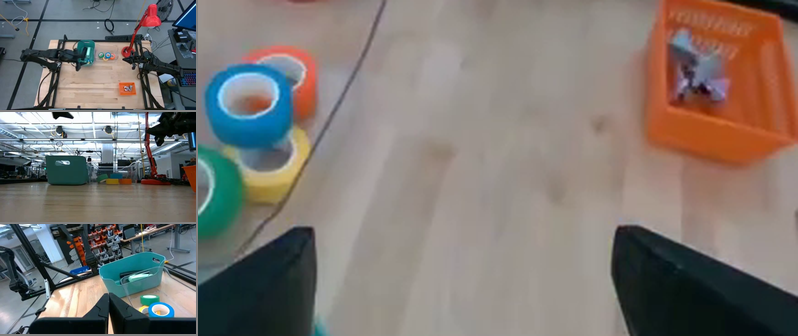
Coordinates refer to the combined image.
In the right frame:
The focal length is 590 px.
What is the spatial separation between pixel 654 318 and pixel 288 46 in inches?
18.41

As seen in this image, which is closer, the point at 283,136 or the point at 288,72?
the point at 283,136

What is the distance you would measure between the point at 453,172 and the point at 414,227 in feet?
0.188

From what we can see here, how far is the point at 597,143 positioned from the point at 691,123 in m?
0.073

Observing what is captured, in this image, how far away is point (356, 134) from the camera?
461 millimetres

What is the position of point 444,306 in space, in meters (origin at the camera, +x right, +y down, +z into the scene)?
(-0.038, 0.093, 0.401)

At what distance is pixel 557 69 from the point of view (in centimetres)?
54.8

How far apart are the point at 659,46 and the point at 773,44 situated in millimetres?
109

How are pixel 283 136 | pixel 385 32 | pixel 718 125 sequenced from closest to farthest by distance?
pixel 283 136 → pixel 718 125 → pixel 385 32

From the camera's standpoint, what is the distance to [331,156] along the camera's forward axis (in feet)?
1.458

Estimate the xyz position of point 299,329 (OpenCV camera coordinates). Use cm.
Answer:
(-3.2, 2.6, 9.1)

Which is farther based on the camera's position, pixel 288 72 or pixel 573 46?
pixel 573 46

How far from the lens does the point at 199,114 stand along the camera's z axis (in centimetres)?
43.8

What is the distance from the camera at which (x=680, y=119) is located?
494 mm

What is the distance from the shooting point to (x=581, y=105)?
53.1 centimetres

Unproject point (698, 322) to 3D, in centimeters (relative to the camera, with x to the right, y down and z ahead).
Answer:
(2.6, 2.1, 8.5)

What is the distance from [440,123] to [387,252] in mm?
125

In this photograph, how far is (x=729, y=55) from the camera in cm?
58.5

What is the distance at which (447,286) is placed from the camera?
1.343 feet

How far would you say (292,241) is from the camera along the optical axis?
9.5cm

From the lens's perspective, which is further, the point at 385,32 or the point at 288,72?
the point at 385,32

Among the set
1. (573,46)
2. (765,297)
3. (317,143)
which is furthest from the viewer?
(573,46)

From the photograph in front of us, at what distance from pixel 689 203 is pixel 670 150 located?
0.168ft
